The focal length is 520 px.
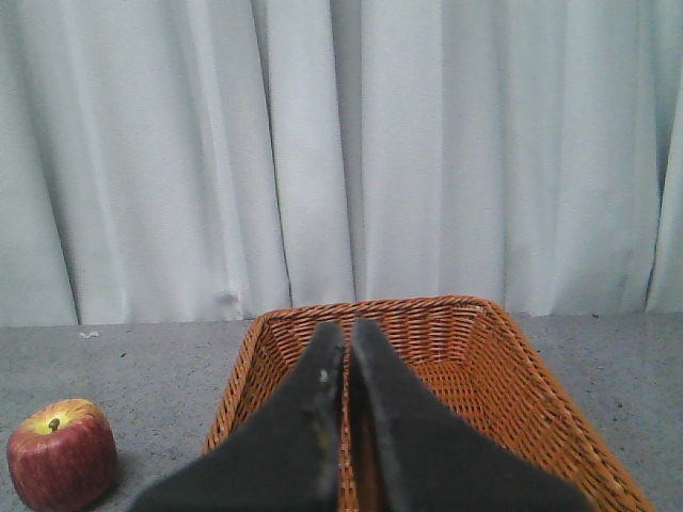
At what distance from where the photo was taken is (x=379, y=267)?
0.645 meters

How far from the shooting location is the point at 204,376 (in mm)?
549

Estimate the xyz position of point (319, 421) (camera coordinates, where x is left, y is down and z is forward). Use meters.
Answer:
(0.003, 0.025, 0.071)

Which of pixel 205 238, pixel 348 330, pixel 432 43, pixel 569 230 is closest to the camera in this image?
pixel 348 330

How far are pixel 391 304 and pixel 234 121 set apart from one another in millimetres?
269

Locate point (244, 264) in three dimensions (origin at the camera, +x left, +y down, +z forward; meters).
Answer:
(0.119, 0.036, 0.645)

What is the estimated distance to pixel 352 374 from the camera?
3.91 inches

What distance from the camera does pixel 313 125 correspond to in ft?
1.917

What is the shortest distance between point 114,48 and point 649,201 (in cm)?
61.3

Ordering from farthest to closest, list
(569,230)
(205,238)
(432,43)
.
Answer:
(205,238) > (569,230) > (432,43)

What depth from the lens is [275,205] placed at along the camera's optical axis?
2.049ft

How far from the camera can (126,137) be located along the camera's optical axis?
0.612 meters

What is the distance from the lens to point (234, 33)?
567mm

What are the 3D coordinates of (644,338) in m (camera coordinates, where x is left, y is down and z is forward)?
(-0.327, 0.113, 0.576)

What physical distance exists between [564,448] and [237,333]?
1.334ft

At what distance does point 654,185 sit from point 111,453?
0.593 m

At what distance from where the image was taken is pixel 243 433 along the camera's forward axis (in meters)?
0.067

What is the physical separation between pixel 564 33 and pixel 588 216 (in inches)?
7.76

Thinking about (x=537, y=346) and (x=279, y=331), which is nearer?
(x=279, y=331)

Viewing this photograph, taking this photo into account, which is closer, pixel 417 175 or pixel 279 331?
pixel 279 331

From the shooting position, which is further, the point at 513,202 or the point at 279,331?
the point at 513,202

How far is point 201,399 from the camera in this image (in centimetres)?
50.8

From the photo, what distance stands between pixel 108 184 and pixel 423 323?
40.1 cm
